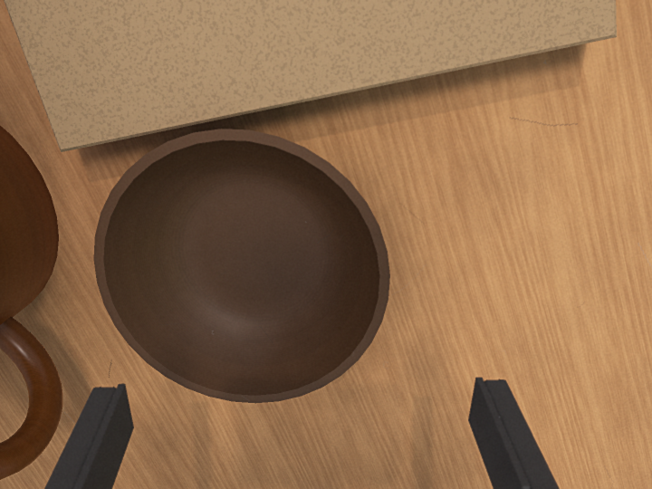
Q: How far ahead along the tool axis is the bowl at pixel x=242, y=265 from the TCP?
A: 73 mm.
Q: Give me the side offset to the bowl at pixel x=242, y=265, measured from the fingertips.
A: Left by 20 mm.
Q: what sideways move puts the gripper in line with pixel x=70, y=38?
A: Left by 60 mm.
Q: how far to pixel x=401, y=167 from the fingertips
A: 85 mm.
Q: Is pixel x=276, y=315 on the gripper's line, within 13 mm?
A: No.
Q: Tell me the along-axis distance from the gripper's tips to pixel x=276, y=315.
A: 69 mm.
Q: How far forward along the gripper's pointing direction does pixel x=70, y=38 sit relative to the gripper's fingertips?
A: 69 mm.
